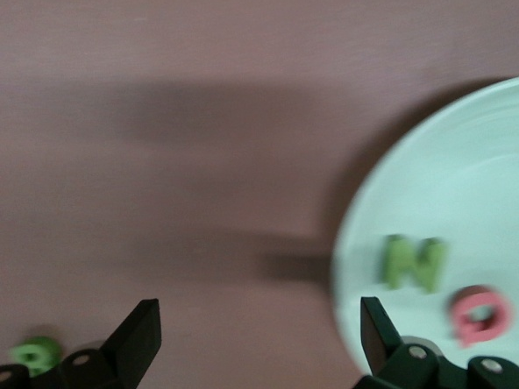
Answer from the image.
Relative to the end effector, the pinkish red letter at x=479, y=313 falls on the right.
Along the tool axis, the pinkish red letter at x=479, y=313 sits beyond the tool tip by 0.028 m.
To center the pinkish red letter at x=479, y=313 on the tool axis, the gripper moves 0.125 m to the right and 0.021 m down.
